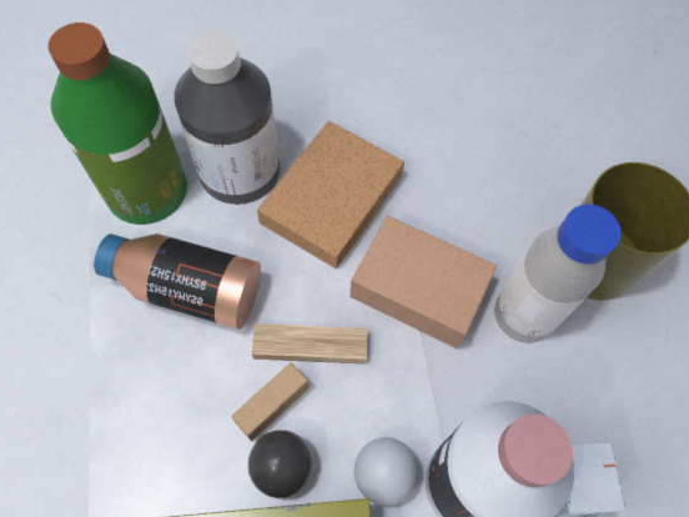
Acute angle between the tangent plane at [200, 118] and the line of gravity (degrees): 35 deg
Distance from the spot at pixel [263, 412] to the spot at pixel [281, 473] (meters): 0.043 m
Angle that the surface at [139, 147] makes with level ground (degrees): 90 deg
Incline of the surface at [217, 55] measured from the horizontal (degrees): 0 deg
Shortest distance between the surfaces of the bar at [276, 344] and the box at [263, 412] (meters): 0.007 m
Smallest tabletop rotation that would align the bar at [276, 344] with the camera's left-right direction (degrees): 2 deg
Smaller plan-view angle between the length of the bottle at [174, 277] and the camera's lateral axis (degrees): 16 deg
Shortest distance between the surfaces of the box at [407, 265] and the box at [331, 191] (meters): 0.014 m
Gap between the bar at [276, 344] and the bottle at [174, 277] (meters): 0.008 m
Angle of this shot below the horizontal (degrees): 65 deg
